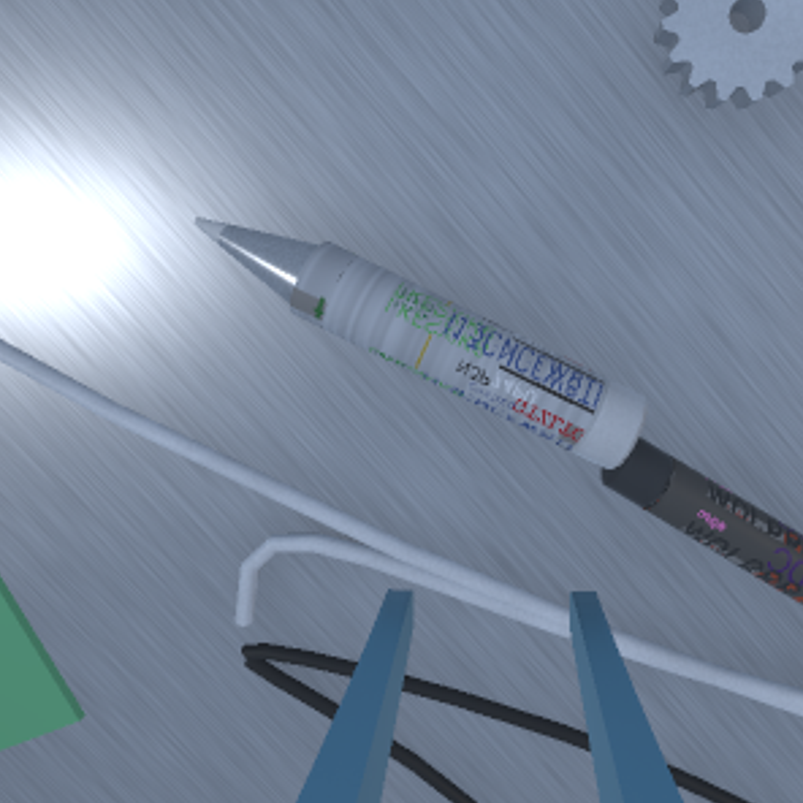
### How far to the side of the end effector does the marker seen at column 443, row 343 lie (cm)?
Left 1.0 centimetres

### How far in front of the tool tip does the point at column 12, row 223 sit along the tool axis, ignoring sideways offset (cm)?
2.0 centimetres

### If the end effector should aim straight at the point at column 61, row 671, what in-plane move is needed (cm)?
Left 12.0 centimetres; down 3.6 centimetres

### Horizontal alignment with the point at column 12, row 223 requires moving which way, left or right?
Left

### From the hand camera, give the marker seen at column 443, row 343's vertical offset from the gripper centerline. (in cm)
Up 6.2 centimetres

